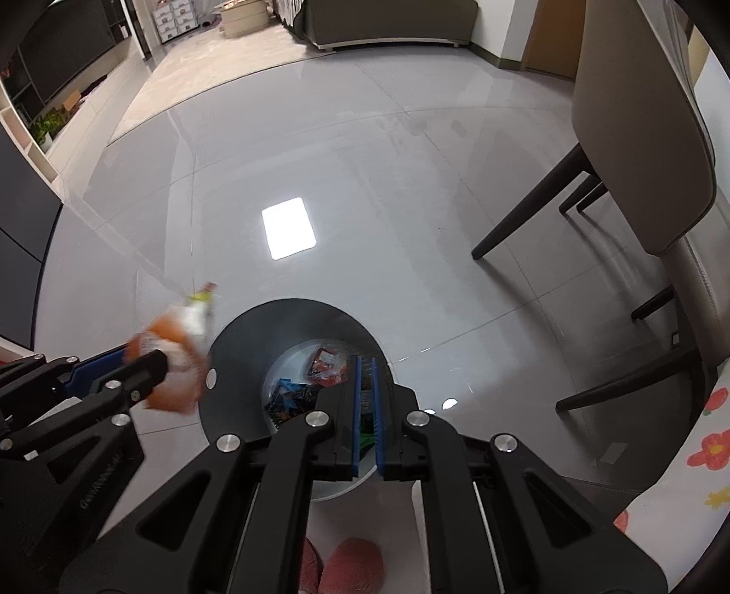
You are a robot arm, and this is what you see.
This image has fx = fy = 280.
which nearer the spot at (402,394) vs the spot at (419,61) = The spot at (402,394)
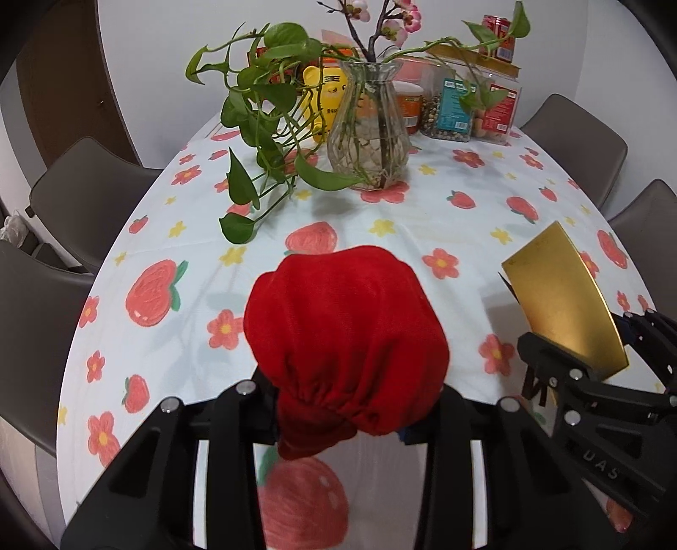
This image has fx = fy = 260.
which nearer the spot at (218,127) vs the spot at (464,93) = The spot at (464,93)
